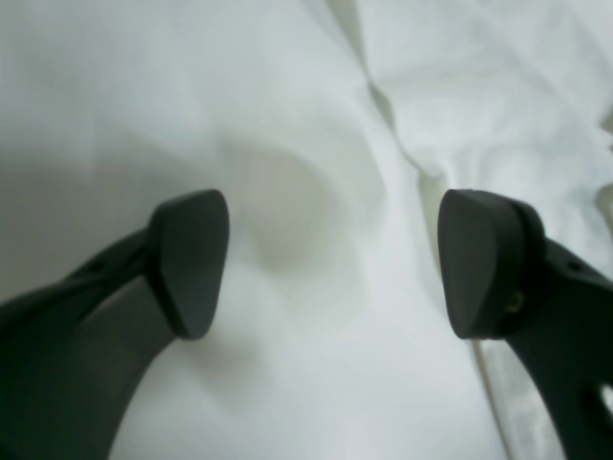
1. Check whether the distance from the camera to the point at x=152, y=348 is below 5 centimeters. True or false?
false
2. Can you see whether the point at x=340, y=377 or the point at x=167, y=225 is farther from the camera?
The point at x=340, y=377 sits farther back.
3. Please give distance of the point at x=198, y=429 from the point at x=167, y=225. Give it in cm.
About 6.5 centimeters, straight-line.
4. What's the depth to the point at x=198, y=429? Give it in cm.
The depth is 10.6 centimeters.
5. What is the distance between the camera and the point at x=378, y=404? Give it in cm.
Its depth is about 11.6 centimeters.
6. Estimate the camera's range to the point at x=39, y=81. Give it in cm.
Approximately 11.5 centimeters.
